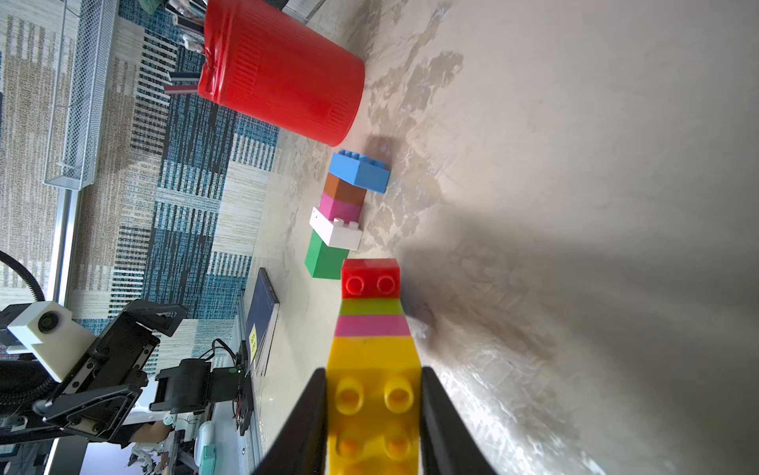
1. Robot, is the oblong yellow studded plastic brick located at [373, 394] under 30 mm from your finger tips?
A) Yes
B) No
A)
